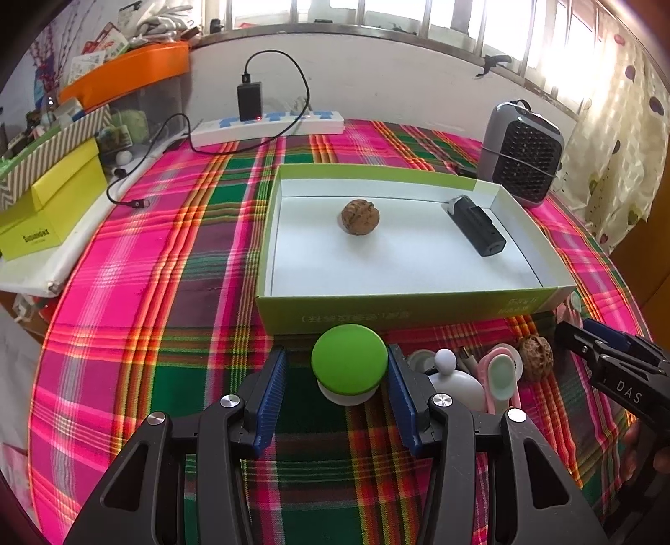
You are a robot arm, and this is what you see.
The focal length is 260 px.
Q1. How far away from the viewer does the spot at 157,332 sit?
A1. Somewhere near 13.8 centimetres.

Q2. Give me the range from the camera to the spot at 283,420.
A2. Roughly 11.5 centimetres from the viewpoint.

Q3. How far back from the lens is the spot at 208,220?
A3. The depth is 20.8 centimetres.

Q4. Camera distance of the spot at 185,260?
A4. I'd say 17.8 centimetres.

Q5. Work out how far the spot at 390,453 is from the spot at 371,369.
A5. Just about 5.0 centimetres.

